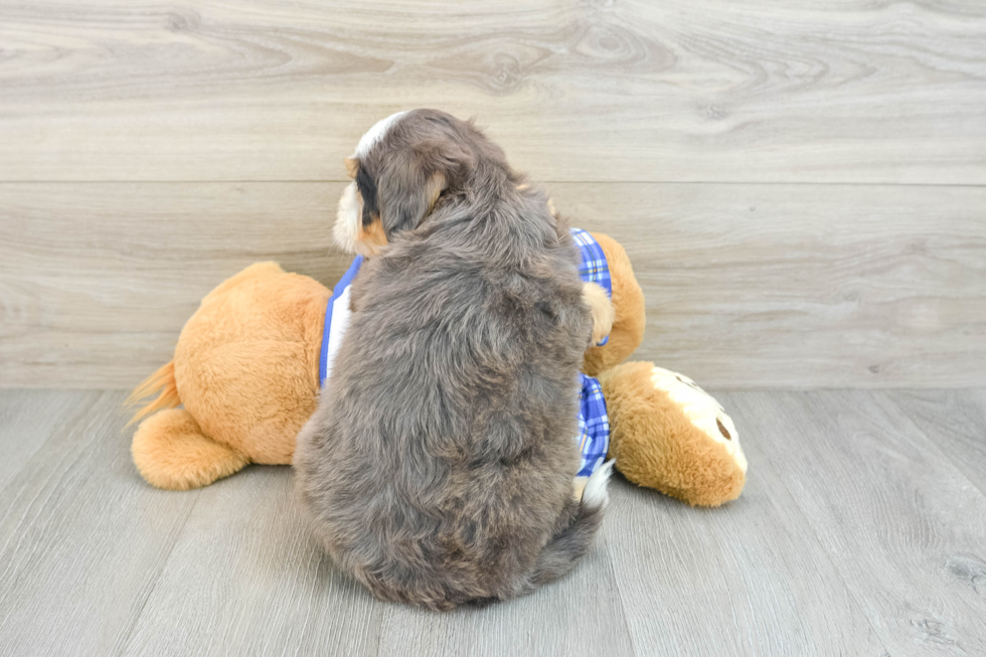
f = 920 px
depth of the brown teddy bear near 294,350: 25.1 inches
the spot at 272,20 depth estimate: 25.7 inches
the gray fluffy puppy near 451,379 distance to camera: 19.6 inches
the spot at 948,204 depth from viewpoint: 28.5 inches
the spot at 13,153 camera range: 27.2 inches
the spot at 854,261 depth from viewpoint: 29.1 inches
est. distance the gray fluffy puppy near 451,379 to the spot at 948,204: 18.1 inches
